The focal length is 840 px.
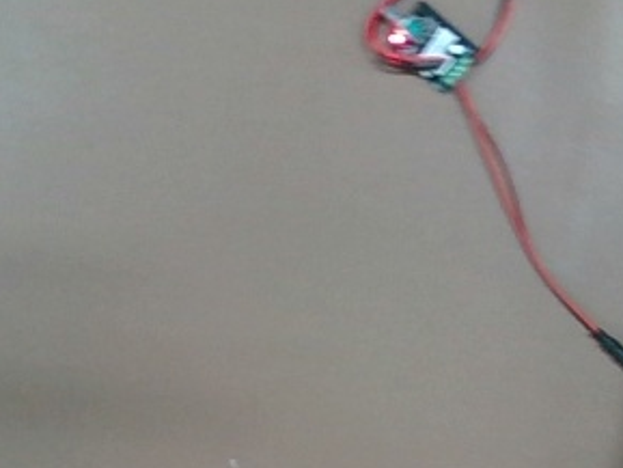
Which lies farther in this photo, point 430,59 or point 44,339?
point 44,339

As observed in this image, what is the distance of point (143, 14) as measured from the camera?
553 mm

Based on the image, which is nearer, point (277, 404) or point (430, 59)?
point (430, 59)

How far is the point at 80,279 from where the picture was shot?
0.569 meters

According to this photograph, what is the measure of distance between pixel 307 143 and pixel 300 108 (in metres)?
0.022

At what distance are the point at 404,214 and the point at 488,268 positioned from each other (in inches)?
2.65

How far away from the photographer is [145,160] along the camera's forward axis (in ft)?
1.839

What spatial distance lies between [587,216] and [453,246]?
9.1 cm

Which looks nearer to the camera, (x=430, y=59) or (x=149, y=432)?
(x=430, y=59)

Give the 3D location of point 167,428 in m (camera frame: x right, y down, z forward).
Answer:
(-0.100, 0.135, 0.575)

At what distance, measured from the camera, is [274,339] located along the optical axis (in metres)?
0.568

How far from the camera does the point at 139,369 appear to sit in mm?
573

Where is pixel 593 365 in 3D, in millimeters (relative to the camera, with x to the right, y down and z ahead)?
(194, 90, 560)

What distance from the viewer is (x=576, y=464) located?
56.6 centimetres

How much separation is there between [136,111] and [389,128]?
16.4 cm

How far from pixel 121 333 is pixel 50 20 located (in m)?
0.206

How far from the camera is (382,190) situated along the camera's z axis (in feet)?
1.827

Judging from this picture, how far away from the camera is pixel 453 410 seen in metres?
0.567

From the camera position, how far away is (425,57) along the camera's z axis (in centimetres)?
53.7

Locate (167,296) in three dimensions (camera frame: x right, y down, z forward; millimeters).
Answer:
(-97, 43, 568)

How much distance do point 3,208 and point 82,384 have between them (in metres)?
0.129
